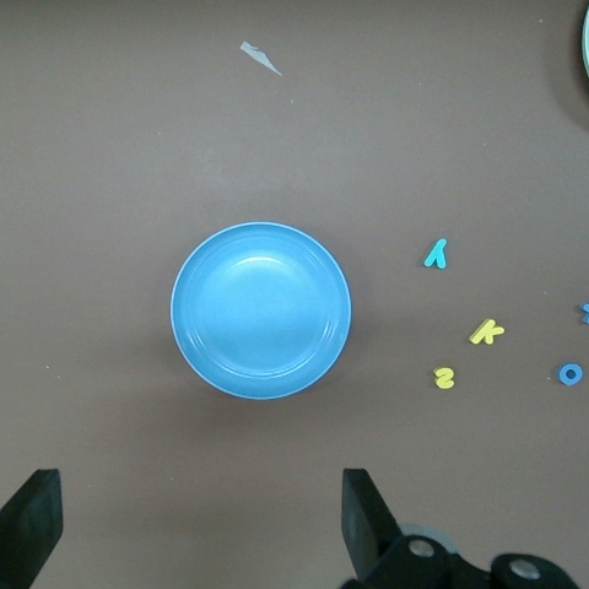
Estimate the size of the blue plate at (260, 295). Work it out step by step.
True size ≈ 19.7 cm
Edge pixels: (180, 270), (340, 350)
Size in the image = √((340 - 180)² + (350 - 270)²) = 179 px
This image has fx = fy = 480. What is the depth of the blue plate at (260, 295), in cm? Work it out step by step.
Depth = focal length × true size / size in the image = 480 × 19.7 / 179 = 52.8 cm
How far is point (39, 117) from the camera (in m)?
0.53
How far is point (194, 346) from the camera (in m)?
0.54
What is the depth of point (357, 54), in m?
0.51
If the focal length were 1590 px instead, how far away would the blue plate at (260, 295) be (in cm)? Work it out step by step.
Depth = focal length × true size / size in the image = 1590 × 19.7 / 179 = 175.0 cm
